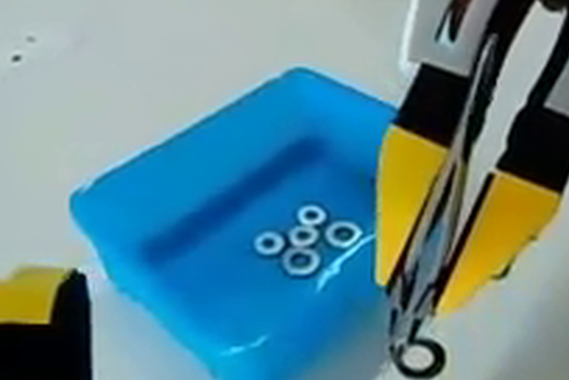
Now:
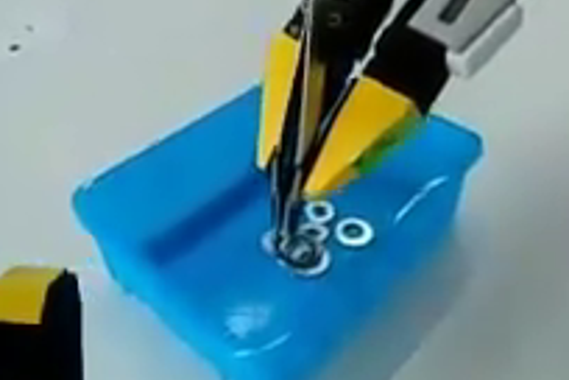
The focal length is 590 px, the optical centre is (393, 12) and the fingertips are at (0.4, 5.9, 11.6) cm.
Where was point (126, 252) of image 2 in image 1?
[123, 253]
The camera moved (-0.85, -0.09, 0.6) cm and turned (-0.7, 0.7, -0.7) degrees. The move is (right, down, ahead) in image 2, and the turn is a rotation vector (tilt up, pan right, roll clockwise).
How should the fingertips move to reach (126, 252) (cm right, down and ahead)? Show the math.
In image 1: (123, 253)
Lens distortion: too large to triangulate
Estimated depth ~ 20.5 cm
Right of the camera ~ -10.7 cm
Down from the camera ~ 9.6 cm
Offset = (right, down, depth) - fingertips = (-10.7, 9.6, 20.5) - (0.4, 5.9, 11.6) = (-11.1, 3.7, 8.9) cm
Is that point where the fingertips would close? no
